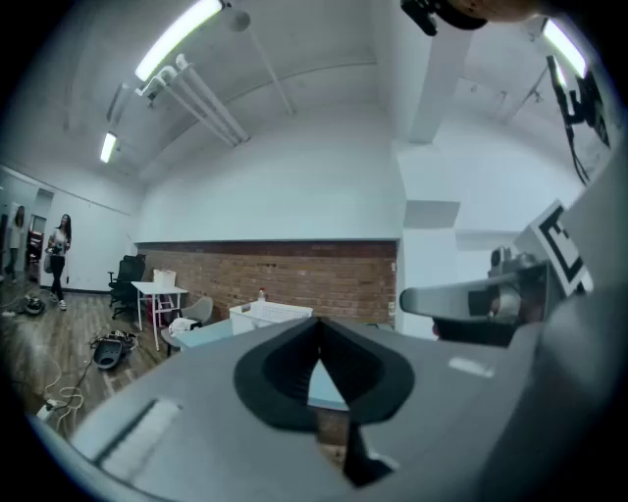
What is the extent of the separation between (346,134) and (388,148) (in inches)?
17.17

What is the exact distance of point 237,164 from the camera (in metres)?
1.57

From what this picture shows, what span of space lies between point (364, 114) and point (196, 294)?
2948mm

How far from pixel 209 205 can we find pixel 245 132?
104.9cm

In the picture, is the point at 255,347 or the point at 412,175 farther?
the point at 412,175

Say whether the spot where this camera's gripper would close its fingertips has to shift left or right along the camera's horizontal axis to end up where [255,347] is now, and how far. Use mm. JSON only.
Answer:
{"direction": "left", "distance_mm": 40}

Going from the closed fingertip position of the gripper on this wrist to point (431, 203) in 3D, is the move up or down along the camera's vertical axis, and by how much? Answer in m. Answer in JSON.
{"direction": "up", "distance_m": 0.324}

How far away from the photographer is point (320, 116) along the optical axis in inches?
55.52

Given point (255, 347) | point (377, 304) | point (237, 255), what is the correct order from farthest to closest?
point (237, 255)
point (377, 304)
point (255, 347)

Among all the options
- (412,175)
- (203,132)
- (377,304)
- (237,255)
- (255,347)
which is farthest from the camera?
(203,132)

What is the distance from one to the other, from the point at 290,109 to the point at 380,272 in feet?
6.83

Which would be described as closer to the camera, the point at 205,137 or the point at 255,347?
the point at 255,347

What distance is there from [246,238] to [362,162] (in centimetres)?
126.8

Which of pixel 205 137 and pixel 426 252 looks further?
pixel 205 137

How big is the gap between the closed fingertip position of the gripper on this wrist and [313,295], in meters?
1.17

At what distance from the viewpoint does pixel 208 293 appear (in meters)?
1.50

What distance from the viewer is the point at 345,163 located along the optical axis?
121.7cm

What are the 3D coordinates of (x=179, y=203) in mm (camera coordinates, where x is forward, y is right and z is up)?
(1809, -2149, 663)

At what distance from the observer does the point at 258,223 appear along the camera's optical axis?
1.32m

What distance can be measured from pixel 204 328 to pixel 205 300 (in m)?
0.80

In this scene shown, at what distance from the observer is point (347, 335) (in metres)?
0.08

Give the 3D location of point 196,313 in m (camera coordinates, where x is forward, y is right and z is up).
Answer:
(1.277, -1.287, -0.742)

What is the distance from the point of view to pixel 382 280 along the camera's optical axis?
3.631 ft

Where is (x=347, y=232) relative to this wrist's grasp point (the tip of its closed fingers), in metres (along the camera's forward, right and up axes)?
(0.997, 0.241, 0.149)

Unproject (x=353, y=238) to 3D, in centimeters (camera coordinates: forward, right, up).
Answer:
(110.1, 29.3, 5.0)

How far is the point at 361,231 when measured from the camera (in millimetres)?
1084

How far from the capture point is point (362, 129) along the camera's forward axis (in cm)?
124.6
